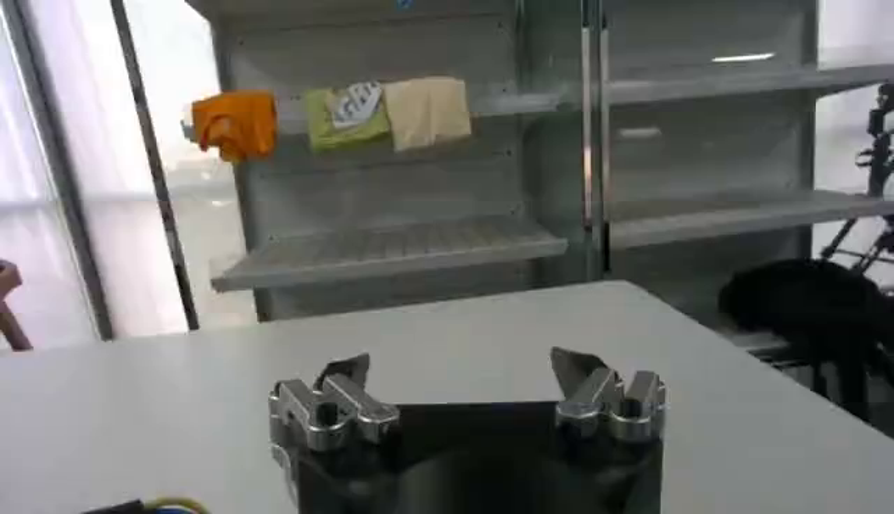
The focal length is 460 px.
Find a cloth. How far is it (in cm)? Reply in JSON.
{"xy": [233, 116], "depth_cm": 105.1}
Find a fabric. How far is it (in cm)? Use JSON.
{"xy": [345, 111], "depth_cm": 108.1}
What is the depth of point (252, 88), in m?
1.422
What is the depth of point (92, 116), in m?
1.596
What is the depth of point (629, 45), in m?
1.457
